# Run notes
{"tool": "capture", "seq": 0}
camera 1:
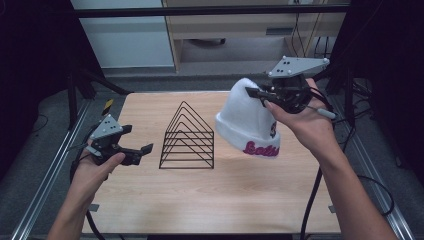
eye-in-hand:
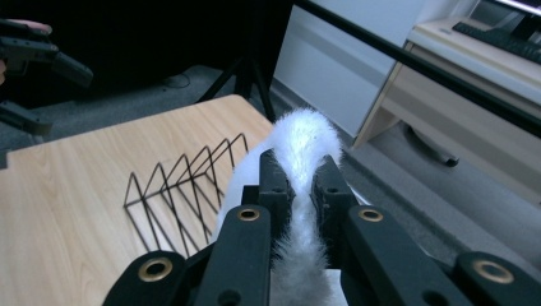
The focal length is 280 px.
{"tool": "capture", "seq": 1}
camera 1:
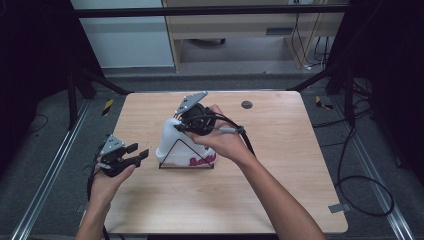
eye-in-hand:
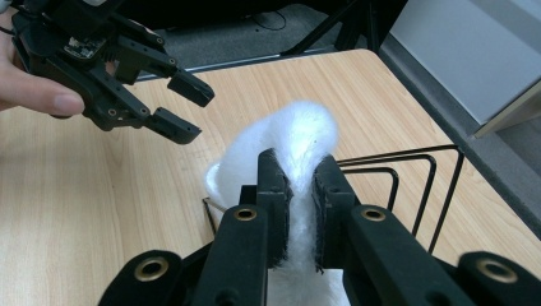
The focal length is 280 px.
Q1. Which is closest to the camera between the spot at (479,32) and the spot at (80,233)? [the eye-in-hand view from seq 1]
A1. The spot at (80,233)

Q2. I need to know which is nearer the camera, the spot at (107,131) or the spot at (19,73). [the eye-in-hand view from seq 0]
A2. The spot at (19,73)

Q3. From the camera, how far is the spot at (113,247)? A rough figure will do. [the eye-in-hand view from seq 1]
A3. About 11 inches

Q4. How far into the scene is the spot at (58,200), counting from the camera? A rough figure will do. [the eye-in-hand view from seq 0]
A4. About 18 inches

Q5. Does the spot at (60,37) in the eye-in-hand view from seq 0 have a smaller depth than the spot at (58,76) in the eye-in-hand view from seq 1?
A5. No

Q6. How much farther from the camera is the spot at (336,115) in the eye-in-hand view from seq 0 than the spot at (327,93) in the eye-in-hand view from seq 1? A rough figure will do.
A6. 48 inches

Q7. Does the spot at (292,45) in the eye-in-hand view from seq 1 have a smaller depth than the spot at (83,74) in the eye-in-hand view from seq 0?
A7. No

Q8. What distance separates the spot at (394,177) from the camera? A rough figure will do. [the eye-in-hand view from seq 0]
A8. About 61 inches

